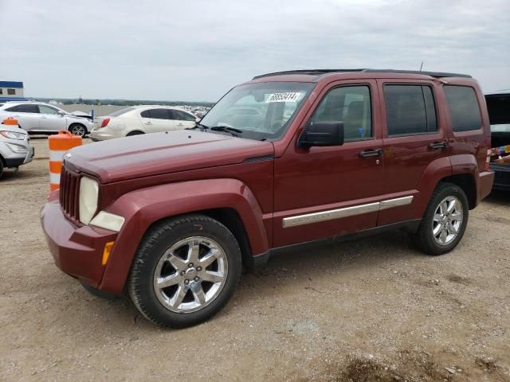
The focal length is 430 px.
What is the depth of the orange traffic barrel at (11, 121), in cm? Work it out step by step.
Endpoints: (2, 123), (19, 124)
Actual size ≈ 37.0 cm
Size in the image = √((19 − 2)² + (124 − 123)²) = 17 px
Depth = focal length × actual size / size in the image = 430 × 37.0 / 17 = 935.9 cm
